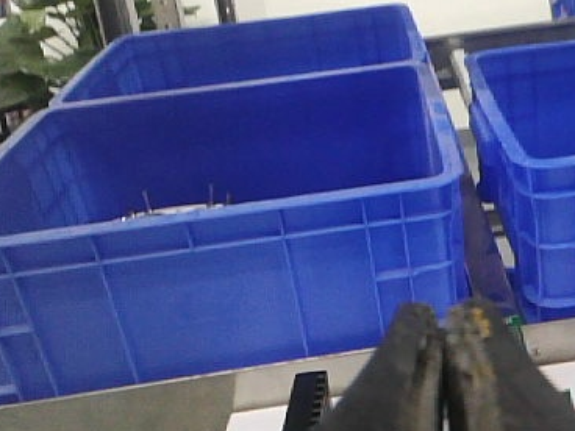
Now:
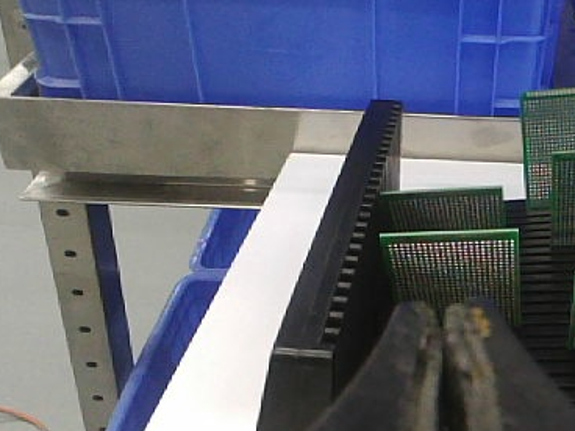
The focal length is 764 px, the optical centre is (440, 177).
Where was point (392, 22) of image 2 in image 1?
[310, 275]
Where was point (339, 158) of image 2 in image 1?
[281, 409]
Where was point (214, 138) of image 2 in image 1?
[155, 413]
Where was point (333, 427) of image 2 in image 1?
on the gripper
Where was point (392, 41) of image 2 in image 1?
[313, 291]
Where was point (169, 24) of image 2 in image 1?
[97, 317]
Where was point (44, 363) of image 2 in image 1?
out of view
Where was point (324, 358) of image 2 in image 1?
out of view
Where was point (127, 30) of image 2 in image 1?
[56, 330]
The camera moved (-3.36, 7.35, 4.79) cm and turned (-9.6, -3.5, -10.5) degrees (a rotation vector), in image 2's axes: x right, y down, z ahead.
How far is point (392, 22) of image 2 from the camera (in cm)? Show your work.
Same point in image 1: (310, 275)
Lens distortion: small
With the camera's turn undone = (310, 275) rotated by (9.6, 3.5, 10.5) degrees = (354, 126)
Shift in y = 126 - 22 = 104 px
Pixels from centre = 126 - 177 = -51 px
Depth = (focal length · move down - pixels from centre · move ahead) / shift = (764 · 7.35 - (-51) · 4.79) / 104 = (5615.4 - (-244.29)) / 104 = 5859.69 / 104 = 56.3 cm
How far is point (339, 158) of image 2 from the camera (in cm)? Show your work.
Same point in image 1: (281, 409)
Lens distortion: small
With the camera's turn undone = (281, 409) rotated by (9.6, 3.5, 10.5) degrees = (307, 247)
Shift in y = 247 - 158 = 89 px
Pixels from centre = 247 - 177 = 70 px
Depth = (focal length · move down - pixels from centre · move ahead) / shift = (764 · 7.35 - 70 · 4.79) / 89 = (5615.4 - 335.3) / 89 = 5280.1 / 89 = 59.3 cm
